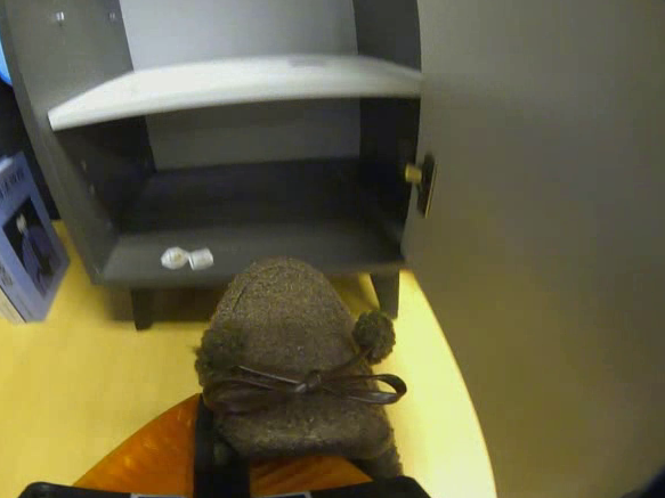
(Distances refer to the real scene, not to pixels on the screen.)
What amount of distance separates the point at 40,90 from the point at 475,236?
0.375 meters

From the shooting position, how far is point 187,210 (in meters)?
0.474

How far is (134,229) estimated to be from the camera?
429mm

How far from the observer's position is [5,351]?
36.9 centimetres

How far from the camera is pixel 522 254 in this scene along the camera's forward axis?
202 mm

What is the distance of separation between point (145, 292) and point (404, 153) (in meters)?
0.377

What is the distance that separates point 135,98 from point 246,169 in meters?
0.339

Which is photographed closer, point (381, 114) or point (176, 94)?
point (176, 94)

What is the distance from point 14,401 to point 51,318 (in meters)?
0.175

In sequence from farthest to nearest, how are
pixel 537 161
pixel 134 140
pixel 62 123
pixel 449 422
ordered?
pixel 134 140 > pixel 449 422 > pixel 62 123 > pixel 537 161

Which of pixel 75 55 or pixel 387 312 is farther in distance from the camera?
pixel 387 312

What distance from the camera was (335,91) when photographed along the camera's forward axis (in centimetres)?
28.7

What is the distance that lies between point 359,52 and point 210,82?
0.980 feet

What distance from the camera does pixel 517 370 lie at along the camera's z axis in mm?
199

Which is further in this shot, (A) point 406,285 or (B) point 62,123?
(A) point 406,285

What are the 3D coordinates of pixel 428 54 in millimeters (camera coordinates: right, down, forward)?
(92, -179, 265)

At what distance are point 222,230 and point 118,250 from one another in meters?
0.132

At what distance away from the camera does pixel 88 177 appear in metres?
0.324

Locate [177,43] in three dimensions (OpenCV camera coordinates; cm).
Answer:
(-20.1, -34.6, 43.1)

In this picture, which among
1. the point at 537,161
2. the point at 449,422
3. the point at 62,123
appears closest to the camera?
the point at 537,161

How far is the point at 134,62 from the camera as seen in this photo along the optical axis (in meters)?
0.433

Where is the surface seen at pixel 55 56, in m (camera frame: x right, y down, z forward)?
(-0.240, -0.213, 0.232)

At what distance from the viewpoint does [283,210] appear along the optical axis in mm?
479
